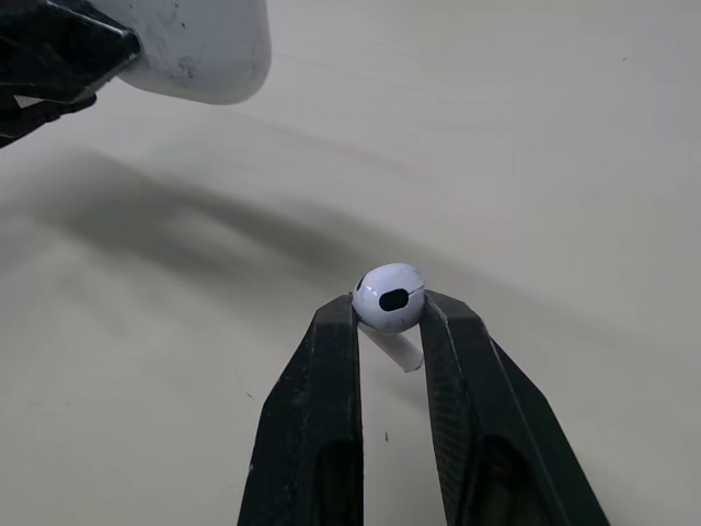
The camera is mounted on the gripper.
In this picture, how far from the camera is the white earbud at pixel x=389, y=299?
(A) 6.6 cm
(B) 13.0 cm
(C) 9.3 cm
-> C
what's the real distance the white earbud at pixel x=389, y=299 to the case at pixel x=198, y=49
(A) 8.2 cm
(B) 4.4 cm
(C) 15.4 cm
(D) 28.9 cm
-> A
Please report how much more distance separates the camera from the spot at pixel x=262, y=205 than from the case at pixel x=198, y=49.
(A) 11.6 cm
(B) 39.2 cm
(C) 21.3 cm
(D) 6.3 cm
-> A
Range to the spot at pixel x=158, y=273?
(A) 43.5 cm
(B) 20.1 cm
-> B
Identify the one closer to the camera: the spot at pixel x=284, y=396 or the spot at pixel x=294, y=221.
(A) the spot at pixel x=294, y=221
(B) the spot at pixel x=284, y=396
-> B
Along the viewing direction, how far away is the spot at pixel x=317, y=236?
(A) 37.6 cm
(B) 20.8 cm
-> B
